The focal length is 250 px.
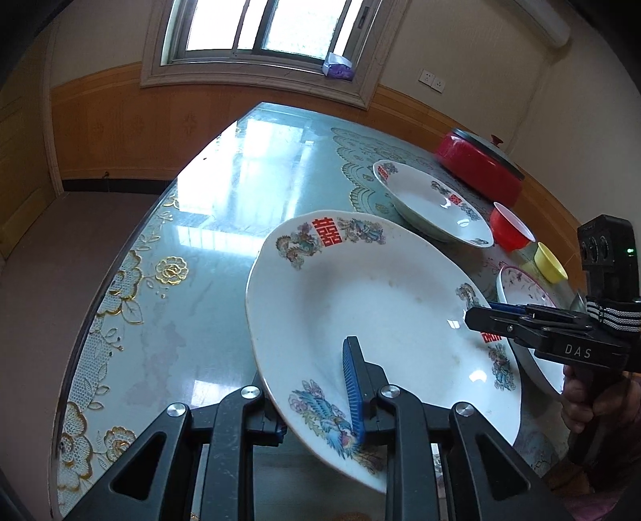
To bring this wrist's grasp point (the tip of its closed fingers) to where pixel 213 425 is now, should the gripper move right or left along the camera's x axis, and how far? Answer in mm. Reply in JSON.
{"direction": "left", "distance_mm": 33}

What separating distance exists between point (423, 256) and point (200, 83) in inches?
59.24

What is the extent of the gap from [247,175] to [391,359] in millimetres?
259

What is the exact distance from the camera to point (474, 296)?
0.184 meters

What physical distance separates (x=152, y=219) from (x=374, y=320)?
0.701 feet

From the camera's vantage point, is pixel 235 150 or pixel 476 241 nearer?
pixel 476 241

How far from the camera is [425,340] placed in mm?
162

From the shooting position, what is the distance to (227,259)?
0.184 m

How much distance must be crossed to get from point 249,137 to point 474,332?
0.432m

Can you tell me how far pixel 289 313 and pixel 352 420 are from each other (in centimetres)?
5.6

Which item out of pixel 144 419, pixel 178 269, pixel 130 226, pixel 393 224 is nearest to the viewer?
pixel 144 419

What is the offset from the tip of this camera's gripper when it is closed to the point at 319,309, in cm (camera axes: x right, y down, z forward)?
(0.1, -1.7, 1.2)

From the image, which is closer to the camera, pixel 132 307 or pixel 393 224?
pixel 132 307

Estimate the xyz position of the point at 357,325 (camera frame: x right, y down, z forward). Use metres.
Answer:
(0.025, 0.029, 0.153)

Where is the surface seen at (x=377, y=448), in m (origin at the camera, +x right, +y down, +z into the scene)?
(0.022, 0.063, 0.073)

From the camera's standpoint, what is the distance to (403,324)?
167 mm

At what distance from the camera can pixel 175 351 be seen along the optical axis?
12.7 cm

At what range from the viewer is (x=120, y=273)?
0.145m

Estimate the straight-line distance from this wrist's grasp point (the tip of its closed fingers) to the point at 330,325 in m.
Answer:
0.016

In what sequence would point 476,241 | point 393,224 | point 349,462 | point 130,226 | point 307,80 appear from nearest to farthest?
point 349,462 < point 393,224 < point 476,241 < point 307,80 < point 130,226

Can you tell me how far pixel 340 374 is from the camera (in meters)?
0.123

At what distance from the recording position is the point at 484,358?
152 millimetres

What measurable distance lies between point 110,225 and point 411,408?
1756 millimetres

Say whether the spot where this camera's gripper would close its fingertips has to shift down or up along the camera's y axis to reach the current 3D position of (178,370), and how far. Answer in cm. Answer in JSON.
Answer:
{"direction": "down", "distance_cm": 1.9}

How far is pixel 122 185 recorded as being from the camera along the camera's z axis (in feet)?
4.217

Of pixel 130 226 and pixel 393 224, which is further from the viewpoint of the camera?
pixel 130 226

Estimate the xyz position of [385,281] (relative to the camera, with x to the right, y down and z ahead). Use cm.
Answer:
(5.2, 0.2, 18.6)
